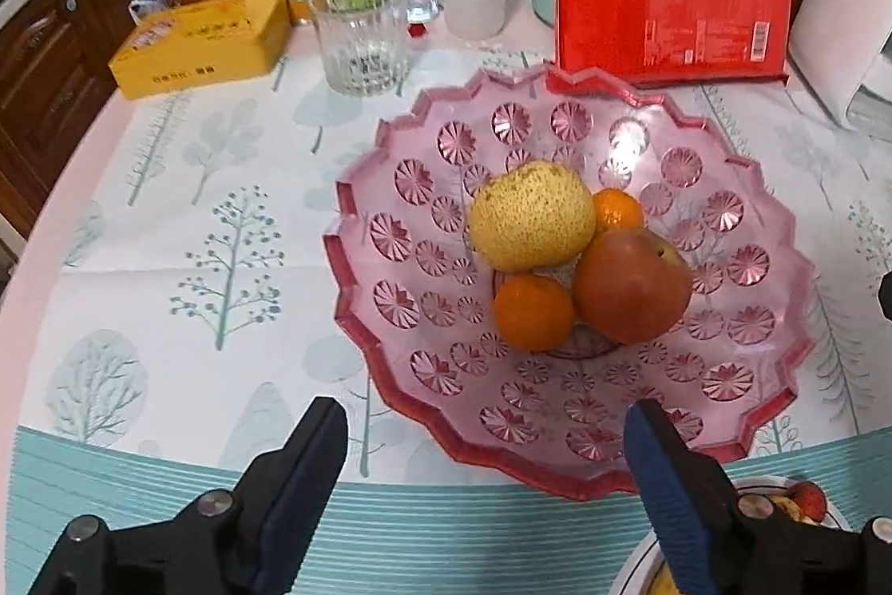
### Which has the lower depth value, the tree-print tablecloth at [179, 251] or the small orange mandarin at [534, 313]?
That would be the small orange mandarin.

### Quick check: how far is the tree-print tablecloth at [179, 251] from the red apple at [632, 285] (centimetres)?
That's roughly 30.4 cm.

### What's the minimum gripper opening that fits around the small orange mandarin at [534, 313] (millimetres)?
Probably around 44 mm.

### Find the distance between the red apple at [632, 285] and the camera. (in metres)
0.252 m or so.

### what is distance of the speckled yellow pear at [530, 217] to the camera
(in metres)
Roughly 0.259 m.

